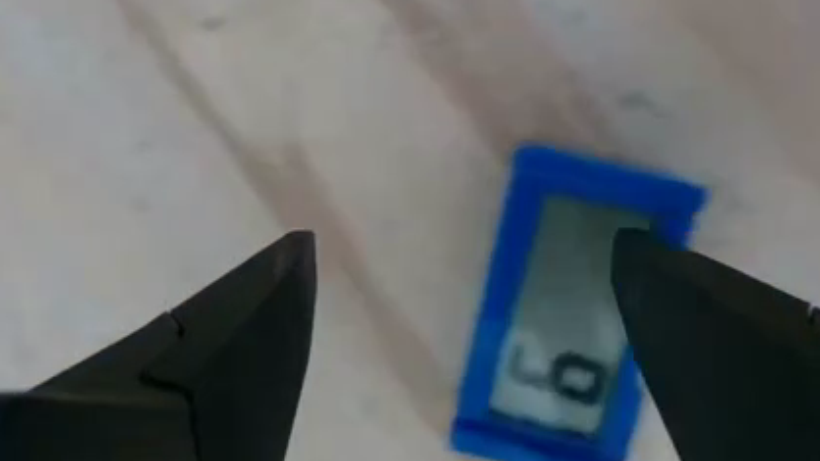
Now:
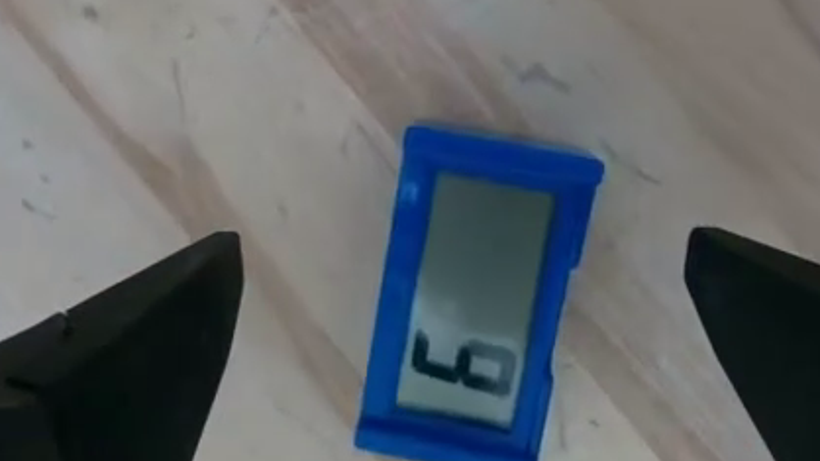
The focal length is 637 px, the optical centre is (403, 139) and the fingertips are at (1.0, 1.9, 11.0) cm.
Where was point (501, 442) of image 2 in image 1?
[587, 449]
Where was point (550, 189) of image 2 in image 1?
[649, 212]
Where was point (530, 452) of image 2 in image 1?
[615, 459]
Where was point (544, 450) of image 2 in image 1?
[629, 458]
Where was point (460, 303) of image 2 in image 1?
[557, 316]
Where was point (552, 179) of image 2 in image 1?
[652, 203]
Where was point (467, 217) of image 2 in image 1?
[570, 235]
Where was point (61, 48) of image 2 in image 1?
[184, 58]
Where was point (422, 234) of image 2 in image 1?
[528, 251]
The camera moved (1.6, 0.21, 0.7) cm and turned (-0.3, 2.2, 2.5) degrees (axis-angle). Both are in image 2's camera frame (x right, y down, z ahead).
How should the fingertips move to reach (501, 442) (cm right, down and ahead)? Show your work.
In image 1: (587, 449)
Lens distortion: small
Corrected for the turn = (587, 449) rotated by (0.3, -2.2, -2.5) degrees = (573, 434)
Shift in x = 573 − 501 = 72 px
Pixels from centre = 573 − 403 = 170 px
Depth = (focal length × move right − pixels from centre × move ahead) ÷ shift = (637 × 1.6 − 170 × 0.7) ÷ 72 = (1019.2 − 119) ÷ 72 = 900.2 ÷ 72 = 12.5 cm
Right of the camera = (x − centre x) × depth ÷ focal length = (501 − 403) × 12.5 ÷ 637 = 1.9 cm
Down from the camera = (y − centre y) × depth ÷ focal length = (442 − 139) × 12.5 ÷ 637 = 5.9 cm
From the fingertips = (right, down, depth) − fingertips = (1.9, 5.9, 12.5) − (1.0, 1.9, 11.0) = (0.9, 4.0, 1.5) cm
Would closing now pinch that exact spot? no
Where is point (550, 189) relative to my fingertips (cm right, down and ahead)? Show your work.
In image 1: (649, 212)
Lens distortion: small
Corrected for the turn = (649, 212) rotated by (0.3, -2.2, -2.5) degrees = (624, 198)
Shift in x = 624 − 550 = 74 px
Pixels from centre = 624 − 403 = 221 px
Depth = (focal length × move right − pixels from centre × move ahead) ÷ shift = (637 × 1.6 − 221 × 0.7) ÷ 74 = (1019.2 − 154.7) ÷ 74 = 864.5 ÷ 74 = 11.7 cm
Right of the camera = (x − centre x) × depth ÷ focal length = (550 − 403) × 11.7 ÷ 637 = 2.7 cm
Down from the camera = (y − centre y) × depth ÷ focal length = (189 − 139) × 11.7 ÷ 637 = 0.9 cm
From the fingertips = (right, down, depth) − fingertips = (2.7, 0.9, 11.7) − (1.0, 1.9, 11.0) = (1.7, -1.0, 0.7) cm
Would closing now pinch that exact spot? maybe
